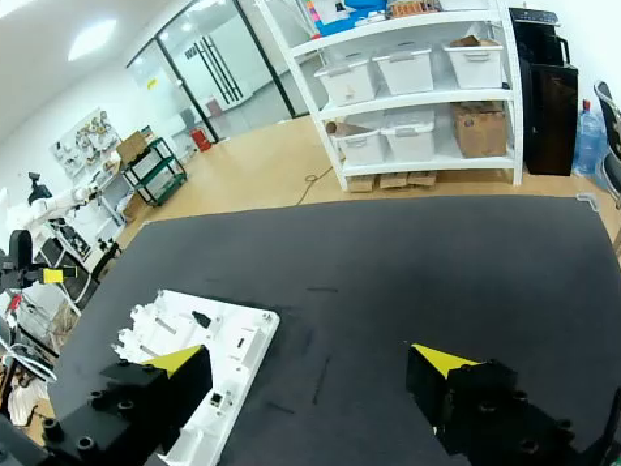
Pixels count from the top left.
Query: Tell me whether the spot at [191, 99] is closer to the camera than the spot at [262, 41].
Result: Nope
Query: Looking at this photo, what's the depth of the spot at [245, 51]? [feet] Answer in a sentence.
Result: In this image, the depth of the spot at [245, 51] is roughly 9 ft.
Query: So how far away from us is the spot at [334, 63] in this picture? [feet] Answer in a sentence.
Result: Along the camera's viewing axis, the spot at [334, 63] is 4 ft out.
